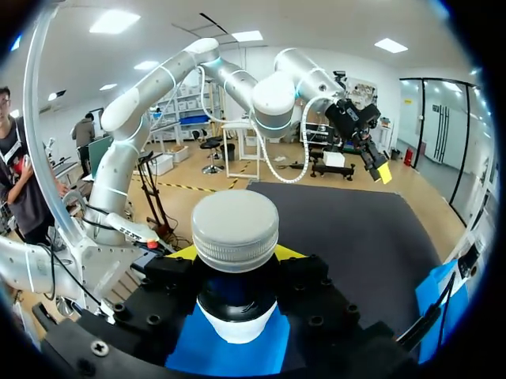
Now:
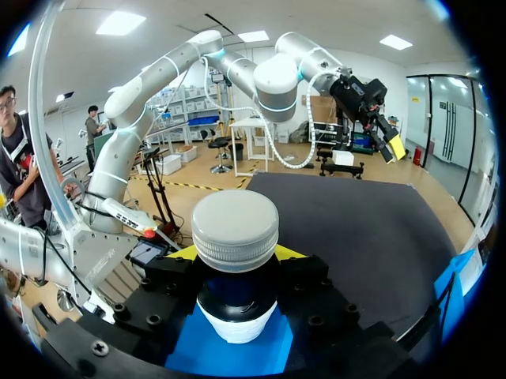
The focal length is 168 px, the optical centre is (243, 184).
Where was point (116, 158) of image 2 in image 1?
[116, 172]
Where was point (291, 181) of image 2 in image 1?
[284, 192]
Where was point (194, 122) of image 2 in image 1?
[186, 121]
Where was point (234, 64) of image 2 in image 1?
[231, 76]
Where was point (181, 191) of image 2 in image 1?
[174, 193]
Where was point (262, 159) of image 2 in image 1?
[253, 159]
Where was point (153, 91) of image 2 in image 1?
[150, 103]
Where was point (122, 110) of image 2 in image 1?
[121, 123]
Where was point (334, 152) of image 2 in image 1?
[325, 153]
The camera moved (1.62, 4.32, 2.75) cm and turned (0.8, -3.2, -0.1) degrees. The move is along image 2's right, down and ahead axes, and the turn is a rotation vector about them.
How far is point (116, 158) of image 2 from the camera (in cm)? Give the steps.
Same point in image 1: (116, 172)
Lens distortion: too large to triangulate
Depth ≈ 35.9 cm
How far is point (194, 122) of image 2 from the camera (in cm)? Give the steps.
Same point in image 1: (186, 121)
Lens distortion: too large to triangulate
Depth ≈ 391.5 cm
